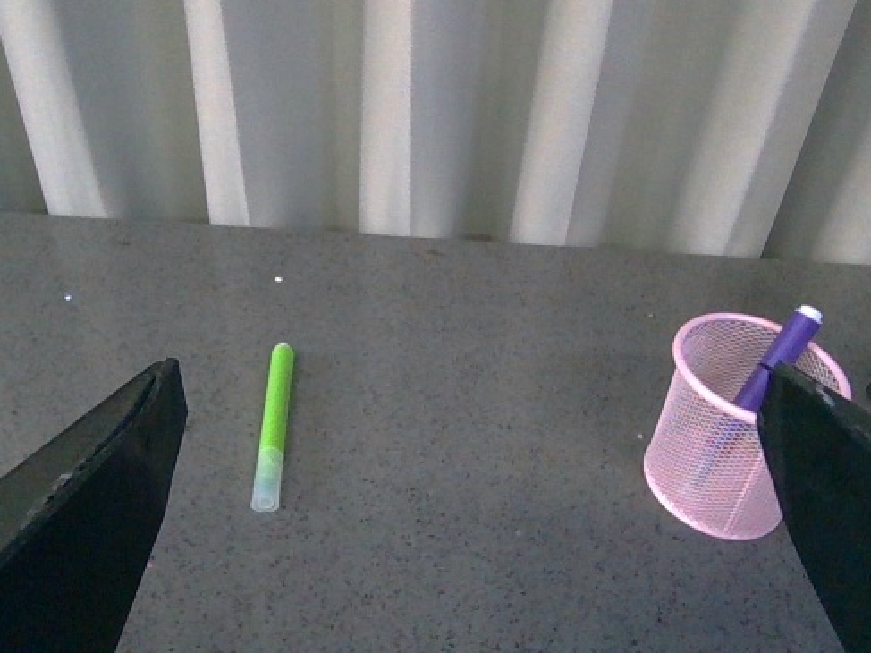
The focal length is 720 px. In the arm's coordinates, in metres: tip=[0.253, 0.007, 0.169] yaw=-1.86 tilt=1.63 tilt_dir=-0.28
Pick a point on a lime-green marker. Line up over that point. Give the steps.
Lime-green marker: pixel (270, 446)
Spot straight below the gripper: below the picture
Offset right in the picture ≈ -0.081 m
Offset up in the picture ≈ 0.252 m
Picture right, in the arm's axes = (cos(yaw), sin(yaw)) = (cos(-1.86), sin(-1.86)) = (-0.285, -0.958)
Picture up, in the arm's axes = (-sin(yaw), cos(yaw)) = (0.958, -0.285)
Move = offset right × picture right + offset up × picture up = -0.081 × (-0.285, -0.958) + 0.252 × (0.958, -0.285) = (0.265, 0.006) m
Target = tip + move = (0.253, 0.007) + (0.265, 0.006) = (0.518, 0.013) m
Distance to move = √(0.265² + 0.006²) = 0.265 m
Already lined up (within 0.02 m)? 0.265 ≥ 0.02, so no
